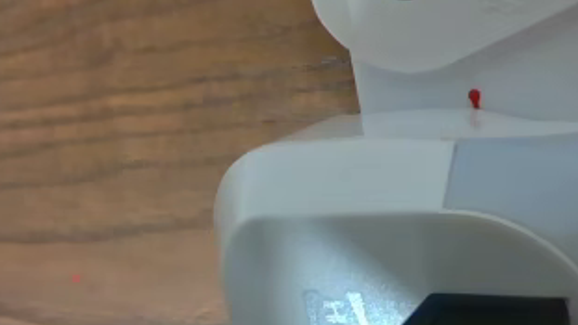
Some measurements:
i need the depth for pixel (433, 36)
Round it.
9 cm

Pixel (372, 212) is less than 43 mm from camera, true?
No

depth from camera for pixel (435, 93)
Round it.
10 cm

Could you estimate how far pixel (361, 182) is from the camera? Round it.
7 cm

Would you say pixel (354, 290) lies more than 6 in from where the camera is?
No

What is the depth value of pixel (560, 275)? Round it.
6 cm

